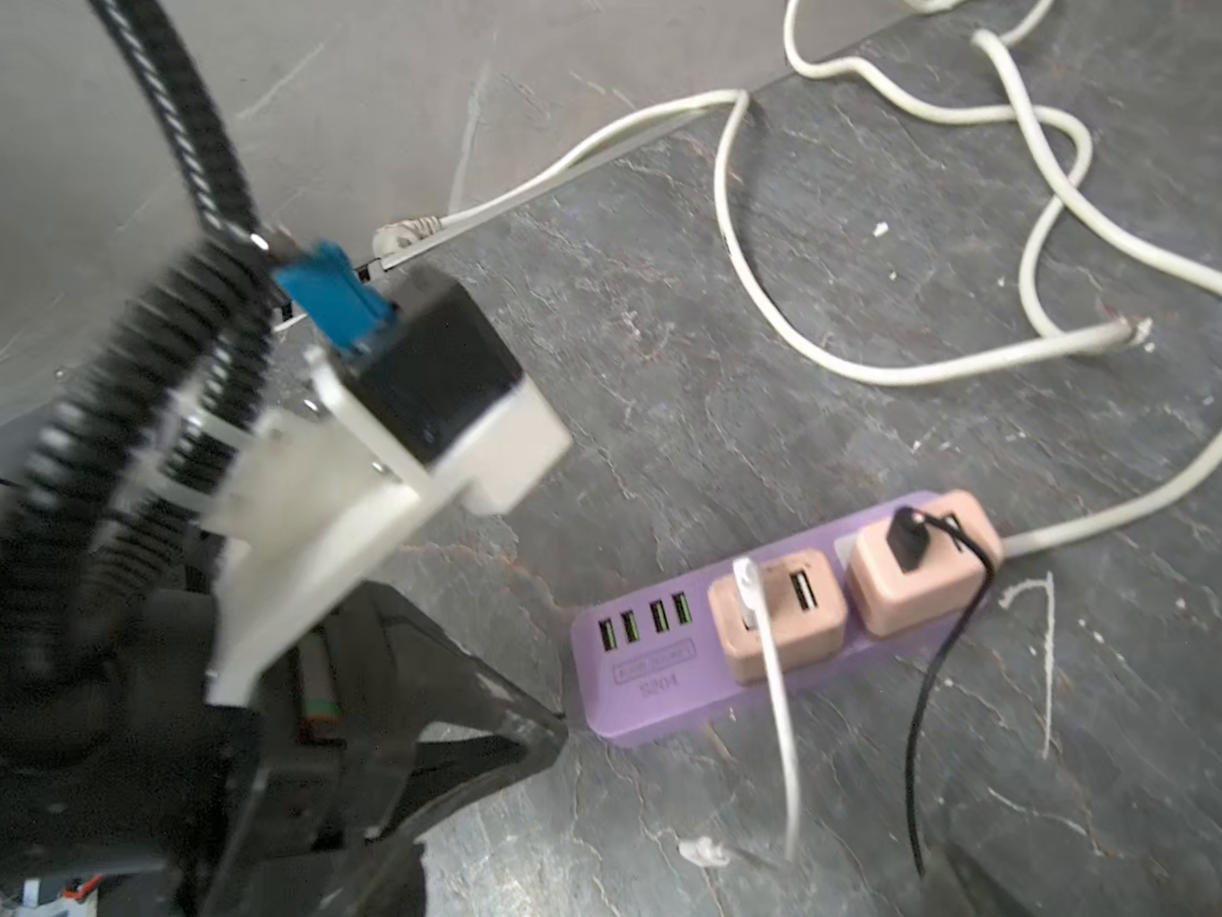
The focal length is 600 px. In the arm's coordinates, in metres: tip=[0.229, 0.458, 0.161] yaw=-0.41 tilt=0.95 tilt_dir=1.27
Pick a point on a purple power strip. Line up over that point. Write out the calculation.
Purple power strip: pixel (655, 684)
Spot straight below the gripper: (743, 861)
Offset right in the picture ≈ -0.028 m
Offset up in the picture ≈ 0.055 m
Picture right, in the arm's axes = (cos(yaw), sin(yaw)) = (cos(-0.41), sin(-0.41)) = (0.917, -0.399)
Picture up, in the arm's axes = (-sin(yaw), cos(yaw)) = (0.399, 0.917)
Move = offset right × picture right + offset up × picture up = -0.028 × (0.917, -0.399) + 0.055 × (0.399, 0.917) = (-0.004, 0.062) m
New position = tip + move = (0.229, 0.458) + (-0.004, 0.062) = (0.225, 0.520) m
Length of the move = √((-0.004)² + 0.062²) = 0.062 m
Lined up before moving (within 0.02 m)? 0.062 ≥ 0.02, so no
